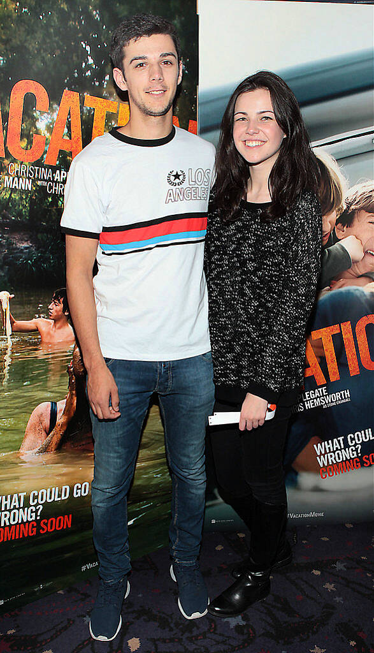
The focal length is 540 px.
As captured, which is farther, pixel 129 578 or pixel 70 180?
pixel 129 578

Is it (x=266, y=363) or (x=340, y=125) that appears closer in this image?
(x=266, y=363)

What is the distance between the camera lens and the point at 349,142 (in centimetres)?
217

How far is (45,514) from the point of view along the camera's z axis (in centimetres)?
192

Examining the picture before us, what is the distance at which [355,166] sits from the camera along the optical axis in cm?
218

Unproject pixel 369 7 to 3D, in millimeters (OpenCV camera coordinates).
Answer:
(707, -1237, 2096)

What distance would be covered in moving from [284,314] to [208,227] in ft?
1.28

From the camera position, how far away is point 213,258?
5.69 feet

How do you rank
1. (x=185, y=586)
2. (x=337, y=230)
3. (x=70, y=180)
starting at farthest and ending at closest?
(x=337, y=230) → (x=185, y=586) → (x=70, y=180)

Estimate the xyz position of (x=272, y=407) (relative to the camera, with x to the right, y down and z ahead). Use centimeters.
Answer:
(27, 25, 170)

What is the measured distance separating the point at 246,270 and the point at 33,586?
4.44 feet

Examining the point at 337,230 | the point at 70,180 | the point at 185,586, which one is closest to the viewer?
the point at 70,180

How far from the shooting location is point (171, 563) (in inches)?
85.5

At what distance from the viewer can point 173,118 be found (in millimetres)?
1995

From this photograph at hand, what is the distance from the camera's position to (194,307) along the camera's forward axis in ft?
5.65

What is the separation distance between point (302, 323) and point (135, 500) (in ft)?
3.34

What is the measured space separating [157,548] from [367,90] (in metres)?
2.04

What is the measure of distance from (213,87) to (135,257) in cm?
85

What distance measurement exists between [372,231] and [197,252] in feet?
2.95

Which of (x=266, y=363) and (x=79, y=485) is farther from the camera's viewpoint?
(x=79, y=485)

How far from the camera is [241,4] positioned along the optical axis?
2.03m

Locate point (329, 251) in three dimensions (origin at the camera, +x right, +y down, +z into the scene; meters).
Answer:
(0.59, -0.31, 2.23)

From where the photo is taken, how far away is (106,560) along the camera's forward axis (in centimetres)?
179
